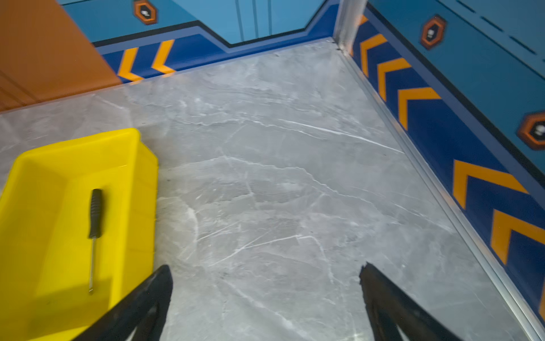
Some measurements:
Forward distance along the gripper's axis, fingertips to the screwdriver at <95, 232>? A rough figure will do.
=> 0.15 meters
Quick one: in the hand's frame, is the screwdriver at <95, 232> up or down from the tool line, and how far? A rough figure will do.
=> down: 0.12 meters
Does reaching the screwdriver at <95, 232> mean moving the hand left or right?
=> left
